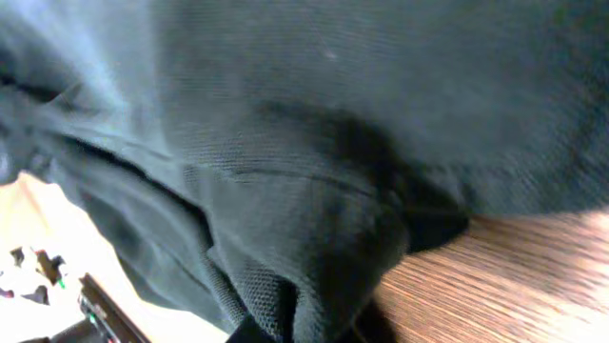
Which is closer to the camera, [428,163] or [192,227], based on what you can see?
[428,163]

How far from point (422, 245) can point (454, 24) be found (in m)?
0.056

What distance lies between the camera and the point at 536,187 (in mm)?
64

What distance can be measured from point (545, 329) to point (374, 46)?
7.8 cm

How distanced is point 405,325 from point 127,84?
16.4cm

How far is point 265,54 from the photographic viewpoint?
95 mm

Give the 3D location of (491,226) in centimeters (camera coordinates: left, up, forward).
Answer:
(-4.5, -1.3, 7.2)

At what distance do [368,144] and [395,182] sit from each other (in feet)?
0.041

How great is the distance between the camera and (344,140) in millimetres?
86

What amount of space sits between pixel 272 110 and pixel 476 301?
0.259ft

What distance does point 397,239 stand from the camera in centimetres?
8.7

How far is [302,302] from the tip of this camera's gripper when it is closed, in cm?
2.5

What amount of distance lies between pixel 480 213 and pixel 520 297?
0.074 feet

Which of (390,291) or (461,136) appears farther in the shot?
(390,291)

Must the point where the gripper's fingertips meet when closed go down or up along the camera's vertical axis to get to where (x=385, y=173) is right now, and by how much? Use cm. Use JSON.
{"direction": "up", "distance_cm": 3.4}

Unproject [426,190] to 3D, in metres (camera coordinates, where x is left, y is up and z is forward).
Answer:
(-0.032, -0.005, 0.079)

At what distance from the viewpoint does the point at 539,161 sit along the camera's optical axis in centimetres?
6.2

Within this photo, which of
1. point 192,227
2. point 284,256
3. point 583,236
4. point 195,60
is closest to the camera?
point 583,236

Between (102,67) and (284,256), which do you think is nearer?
(284,256)

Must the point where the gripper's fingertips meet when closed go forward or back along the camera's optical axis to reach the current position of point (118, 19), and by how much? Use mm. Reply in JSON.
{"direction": "forward", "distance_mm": 43}

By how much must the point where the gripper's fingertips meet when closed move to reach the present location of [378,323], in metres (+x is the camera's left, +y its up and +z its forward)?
(-0.028, -0.020, 0.015)

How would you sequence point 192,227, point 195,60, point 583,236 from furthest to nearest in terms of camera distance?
point 192,227, point 195,60, point 583,236

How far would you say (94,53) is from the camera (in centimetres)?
16.6

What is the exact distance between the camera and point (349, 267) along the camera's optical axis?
8.3 centimetres

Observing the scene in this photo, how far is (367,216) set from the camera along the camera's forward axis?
0.280ft

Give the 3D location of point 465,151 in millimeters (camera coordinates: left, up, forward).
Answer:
(-38, 4, 71)

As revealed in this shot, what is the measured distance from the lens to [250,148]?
100 millimetres
